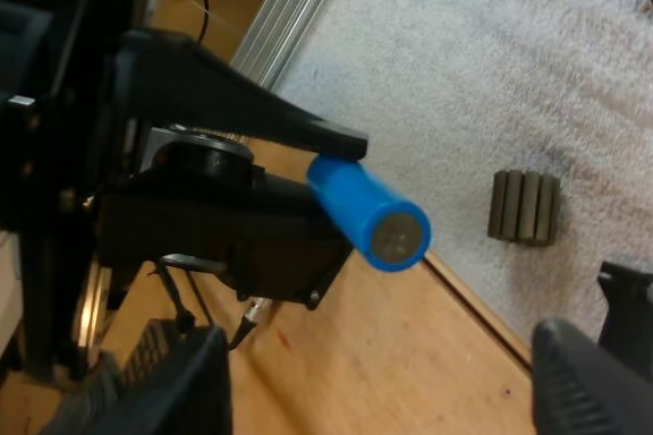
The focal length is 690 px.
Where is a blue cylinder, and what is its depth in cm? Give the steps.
Location: (366, 213)
Endpoints: (346, 237), (385, 186)
Apparent span = sqrt((385 - 346)^2 + (237 - 186)^2) = 64 px
Actual span ≈ 1.7 cm
Distance = focal length * actual span / apparent span = 690 * 1.7 / 64 = 18.3 cm
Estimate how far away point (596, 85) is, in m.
0.43
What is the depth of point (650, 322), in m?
0.36
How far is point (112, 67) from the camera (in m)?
0.20
